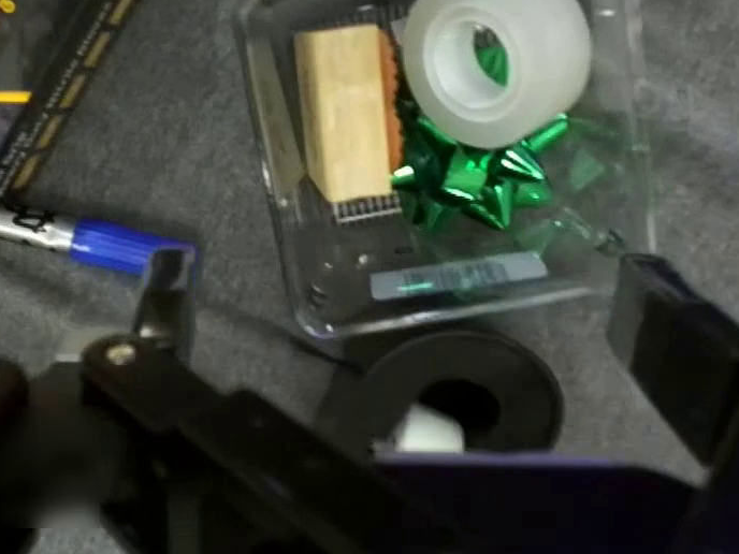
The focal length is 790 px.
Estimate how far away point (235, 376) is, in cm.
31.4
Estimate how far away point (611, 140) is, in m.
0.28
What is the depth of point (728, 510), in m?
0.08
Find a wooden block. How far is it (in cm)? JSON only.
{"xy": [347, 108], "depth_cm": 24.5}
